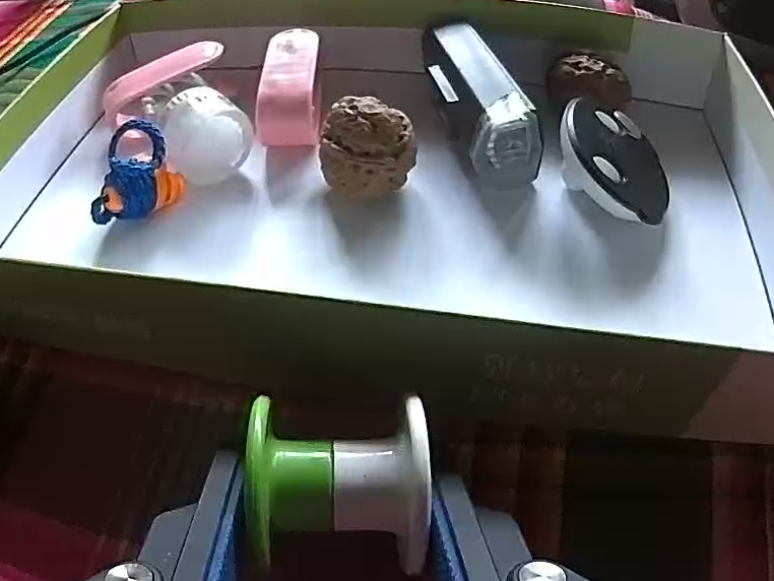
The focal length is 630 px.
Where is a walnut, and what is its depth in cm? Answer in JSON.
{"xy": [368, 147], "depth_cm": 16.5}
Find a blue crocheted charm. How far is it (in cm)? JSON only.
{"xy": [134, 175], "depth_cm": 17.4}
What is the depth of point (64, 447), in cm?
14.2
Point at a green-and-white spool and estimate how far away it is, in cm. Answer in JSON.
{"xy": [339, 482], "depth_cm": 9.9}
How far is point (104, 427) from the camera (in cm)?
14.5
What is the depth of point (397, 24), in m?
0.213
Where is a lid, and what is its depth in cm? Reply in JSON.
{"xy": [586, 378], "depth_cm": 11.3}
